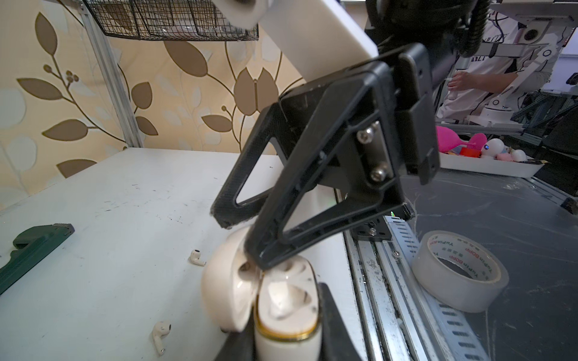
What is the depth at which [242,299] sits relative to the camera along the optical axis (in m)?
0.065

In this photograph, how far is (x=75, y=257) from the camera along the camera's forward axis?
0.325 metres

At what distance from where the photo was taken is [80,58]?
1.908 feet

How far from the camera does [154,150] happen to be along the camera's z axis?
70.0cm

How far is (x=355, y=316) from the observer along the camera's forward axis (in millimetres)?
259

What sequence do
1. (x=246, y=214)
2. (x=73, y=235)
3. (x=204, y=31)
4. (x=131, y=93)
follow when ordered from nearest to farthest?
(x=246, y=214), (x=73, y=235), (x=204, y=31), (x=131, y=93)

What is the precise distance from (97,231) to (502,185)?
939mm

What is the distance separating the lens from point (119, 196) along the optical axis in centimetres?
46.6

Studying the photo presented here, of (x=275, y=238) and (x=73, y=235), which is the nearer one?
(x=275, y=238)

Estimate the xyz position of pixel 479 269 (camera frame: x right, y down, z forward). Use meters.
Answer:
(0.274, 0.120, 0.290)

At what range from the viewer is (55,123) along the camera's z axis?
52.9cm

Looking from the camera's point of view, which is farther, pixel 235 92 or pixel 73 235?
pixel 235 92

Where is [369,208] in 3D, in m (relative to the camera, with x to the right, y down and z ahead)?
(0.040, 0.013, 0.100)

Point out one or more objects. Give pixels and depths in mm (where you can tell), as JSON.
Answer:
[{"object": "white case", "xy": [286, 315], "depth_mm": 59}, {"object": "tape roll", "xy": [431, 250]}, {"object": "earbuds", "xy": [197, 258], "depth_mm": 321}]

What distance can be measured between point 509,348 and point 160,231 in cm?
52.2

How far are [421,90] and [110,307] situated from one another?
0.387 metres

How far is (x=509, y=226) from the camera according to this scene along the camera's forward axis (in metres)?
0.401

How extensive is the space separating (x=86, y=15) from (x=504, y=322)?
109.3 centimetres
